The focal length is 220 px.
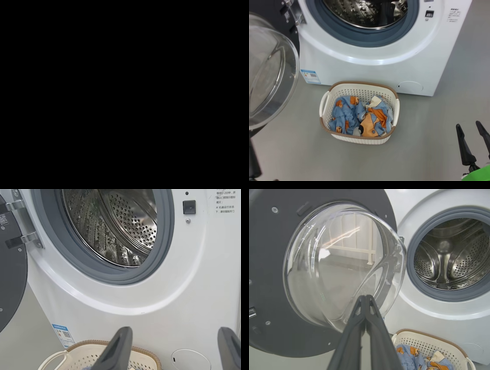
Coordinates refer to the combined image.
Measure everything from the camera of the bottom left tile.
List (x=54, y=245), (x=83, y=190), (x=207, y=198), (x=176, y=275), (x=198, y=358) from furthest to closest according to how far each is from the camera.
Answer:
(x=83, y=190)
(x=54, y=245)
(x=198, y=358)
(x=176, y=275)
(x=207, y=198)

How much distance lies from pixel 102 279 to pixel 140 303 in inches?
4.20

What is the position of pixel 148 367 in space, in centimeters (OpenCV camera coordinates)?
(6.7, 21.4, 51.0)

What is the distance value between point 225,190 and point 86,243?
1.295 feet

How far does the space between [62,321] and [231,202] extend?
0.56 m

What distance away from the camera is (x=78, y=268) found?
556 millimetres

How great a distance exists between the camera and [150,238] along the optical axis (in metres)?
0.75

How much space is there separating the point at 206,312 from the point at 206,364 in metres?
0.16

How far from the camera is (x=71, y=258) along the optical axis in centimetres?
55.1

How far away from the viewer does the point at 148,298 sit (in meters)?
0.49

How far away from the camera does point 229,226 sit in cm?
31.1

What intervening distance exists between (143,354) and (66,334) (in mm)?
303

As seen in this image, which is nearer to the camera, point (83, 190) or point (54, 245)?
point (54, 245)

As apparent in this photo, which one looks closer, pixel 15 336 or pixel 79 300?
pixel 79 300

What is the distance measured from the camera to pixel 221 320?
394mm

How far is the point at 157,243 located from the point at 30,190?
0.29 meters

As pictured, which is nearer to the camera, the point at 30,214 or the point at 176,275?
the point at 176,275

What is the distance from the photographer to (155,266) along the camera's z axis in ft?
1.45

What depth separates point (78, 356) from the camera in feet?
1.97

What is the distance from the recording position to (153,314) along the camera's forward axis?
0.48 meters

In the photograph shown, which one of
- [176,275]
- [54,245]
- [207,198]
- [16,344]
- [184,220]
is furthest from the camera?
[16,344]

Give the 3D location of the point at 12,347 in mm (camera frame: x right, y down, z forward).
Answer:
(-404, 260, 893)

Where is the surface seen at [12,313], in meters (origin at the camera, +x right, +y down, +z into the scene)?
(-0.247, 0.082, 0.558)
